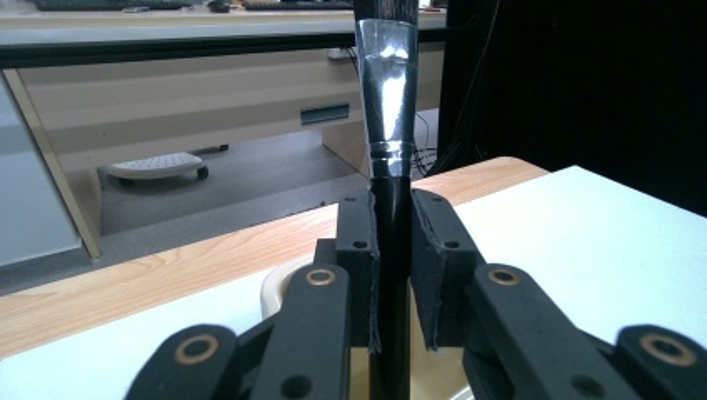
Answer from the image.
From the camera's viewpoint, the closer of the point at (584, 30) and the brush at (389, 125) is the brush at (389, 125).
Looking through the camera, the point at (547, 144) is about 122.9 centimetres away.
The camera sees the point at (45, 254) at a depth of 116.4 centimetres.
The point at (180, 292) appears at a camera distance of 29.9 centimetres.
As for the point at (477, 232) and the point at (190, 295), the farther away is the point at (477, 232).
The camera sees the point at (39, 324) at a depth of 27.0 centimetres.
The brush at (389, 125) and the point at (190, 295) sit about 24.6 centimetres from each other.
